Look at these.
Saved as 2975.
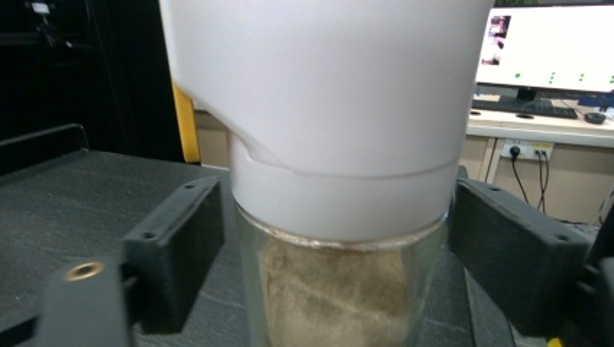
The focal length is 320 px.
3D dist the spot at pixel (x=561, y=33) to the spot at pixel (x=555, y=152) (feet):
2.2
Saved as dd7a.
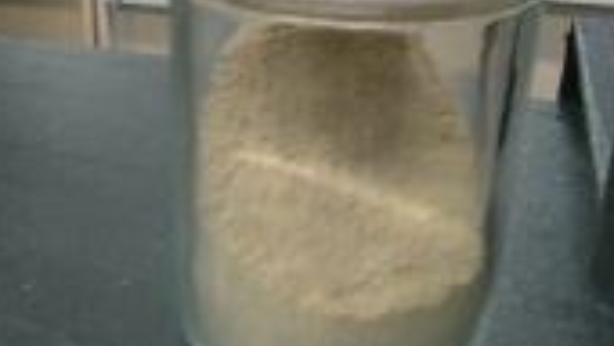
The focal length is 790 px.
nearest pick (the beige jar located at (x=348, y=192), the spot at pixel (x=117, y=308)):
beige jar located at (x=348, y=192)
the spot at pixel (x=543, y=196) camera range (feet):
0.7
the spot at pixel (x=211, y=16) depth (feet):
0.4
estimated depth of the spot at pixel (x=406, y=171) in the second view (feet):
0.4
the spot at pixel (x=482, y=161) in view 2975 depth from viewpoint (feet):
4.6
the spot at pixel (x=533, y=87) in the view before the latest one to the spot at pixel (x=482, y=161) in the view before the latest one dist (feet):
2.0
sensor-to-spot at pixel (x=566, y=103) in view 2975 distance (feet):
5.4
